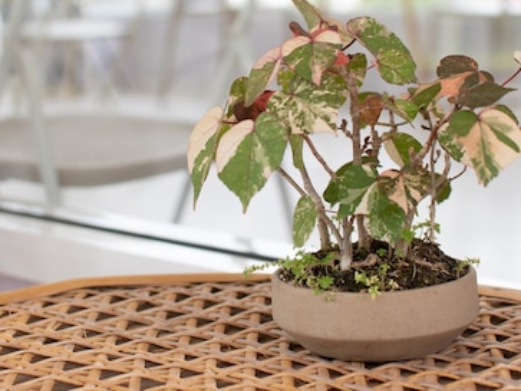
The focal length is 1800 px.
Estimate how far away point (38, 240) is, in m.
2.68
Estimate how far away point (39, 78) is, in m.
3.00
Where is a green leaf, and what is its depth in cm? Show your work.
Position in the image: (250, 155)
Edges: (233, 191), (271, 115)
Size in pixels = √((271 − 233)² + (191 − 115)²) = 85 px
Actual size ≈ 6.9 cm
Distance = focal length × actual size / size in pixels = 1800 × 6.9 / 85 = 146.1 cm
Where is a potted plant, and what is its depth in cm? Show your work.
Position in the image: (366, 177)
Edges: (338, 22), (395, 358)
Size in pixels = √((395 − 338)² + (358 − 22)²) = 341 px
Actual size ≈ 28.3 cm
Distance = focal length × actual size / size in pixels = 1800 × 28.3 / 341 = 149.4 cm
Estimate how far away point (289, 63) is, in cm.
147.1
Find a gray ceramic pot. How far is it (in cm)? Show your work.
Position in the image: (376, 319)
Edges: (277, 322), (477, 314)
Size in pixels = √((477 − 277)² + (322 − 314)²) = 200 px
Actual size ≈ 16.5 cm
Distance = focal length × actual size / size in pixels = 1800 × 16.5 / 200 = 148.5 cm
